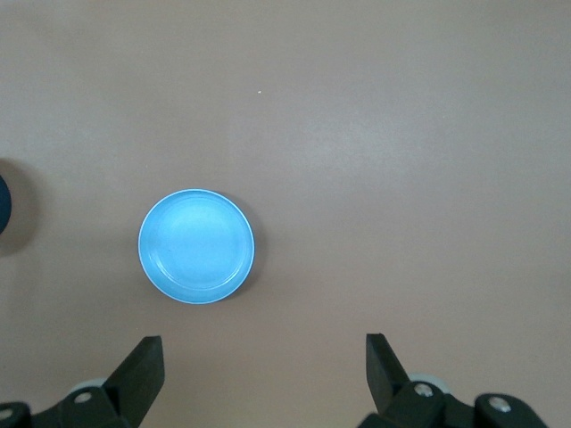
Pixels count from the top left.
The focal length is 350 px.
> camera to the spot at (274, 341) distance pls
The depth is 24.4 inches.
> Range to the spot at (293, 53)?
I'd say 22.6 inches.
> Can you tell how far the spot at (139, 143) is from the camera?
23.3 inches, roughly.
> Say the depth of the spot at (335, 109).
Somewhere near 22.9 inches.
> Any idea how far the spot at (274, 341) is from the spot at (87, 203)?
That's roughly 16.2 inches.
> Estimate the distance between the camera and the spot at (167, 168).
Roughly 23.4 inches.
